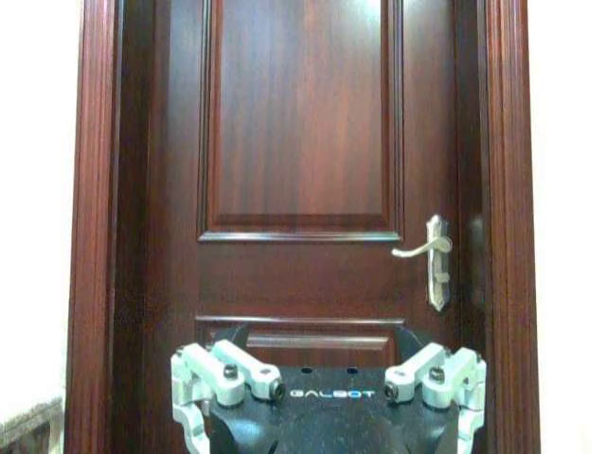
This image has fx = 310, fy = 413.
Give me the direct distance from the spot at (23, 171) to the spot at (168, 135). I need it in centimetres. 27.0 cm
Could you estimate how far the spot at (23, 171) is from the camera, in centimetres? 58.6 cm
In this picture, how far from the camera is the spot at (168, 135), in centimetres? 67.4 cm
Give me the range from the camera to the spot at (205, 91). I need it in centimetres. 67.8 cm
